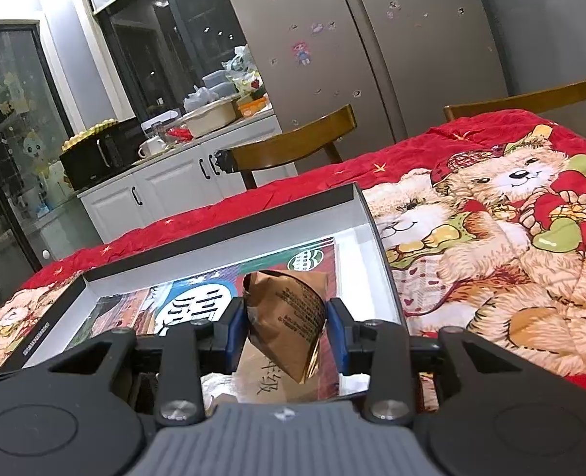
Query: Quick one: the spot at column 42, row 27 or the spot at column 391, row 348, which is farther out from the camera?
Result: The spot at column 42, row 27 lies farther out.
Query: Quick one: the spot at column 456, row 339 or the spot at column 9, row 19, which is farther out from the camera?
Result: The spot at column 9, row 19 lies farther out.
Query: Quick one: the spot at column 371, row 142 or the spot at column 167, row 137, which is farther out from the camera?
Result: The spot at column 167, row 137 lies farther out.
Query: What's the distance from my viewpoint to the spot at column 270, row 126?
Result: Roughly 1.67 meters.
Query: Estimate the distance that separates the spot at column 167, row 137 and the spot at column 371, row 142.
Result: Just about 1.19 meters.
